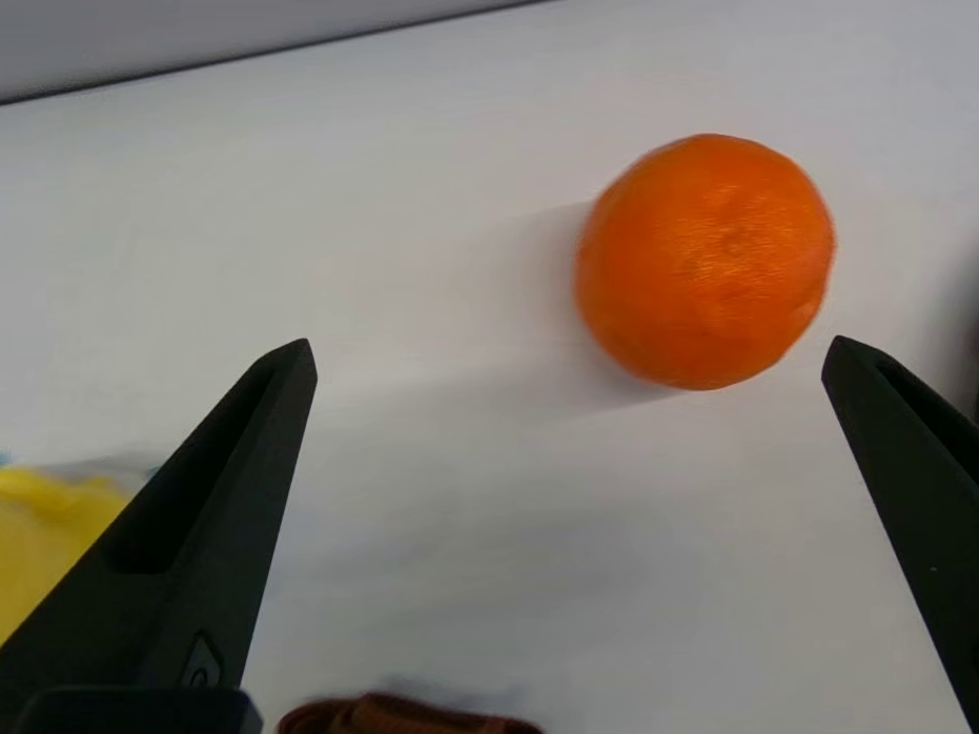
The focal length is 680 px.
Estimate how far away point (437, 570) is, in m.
0.239
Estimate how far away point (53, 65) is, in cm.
22.6
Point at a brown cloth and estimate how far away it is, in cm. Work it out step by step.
Position in the image: (379, 718)
Edges: (281, 720), (518, 719)
Apparent size = sqrt((518 - 281)**2 + (720 - 719)**2) = 237 px
Actual size ~ 8.1 cm
Distance from the camera = focal length * actual size / apparent size = 680 * 8.1 / 237 = 23.2 cm
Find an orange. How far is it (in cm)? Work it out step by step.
Position in the image: (707, 248)
Edges: (675, 386), (731, 137)
Apparent size = sqrt((731 - 675)**2 + (386 - 137)**2) = 255 px
Actual size ~ 6.8 cm
Distance from the camera = focal length * actual size / apparent size = 680 * 6.8 / 255 = 18.1 cm
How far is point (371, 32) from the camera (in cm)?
24.1
